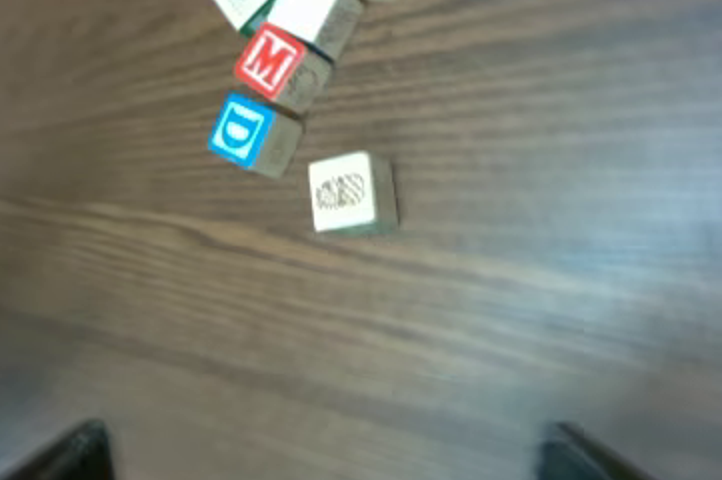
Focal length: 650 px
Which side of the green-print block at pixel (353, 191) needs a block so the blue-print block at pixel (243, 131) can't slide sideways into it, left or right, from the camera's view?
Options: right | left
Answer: left
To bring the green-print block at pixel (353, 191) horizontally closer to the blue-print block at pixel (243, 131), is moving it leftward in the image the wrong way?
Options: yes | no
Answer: no
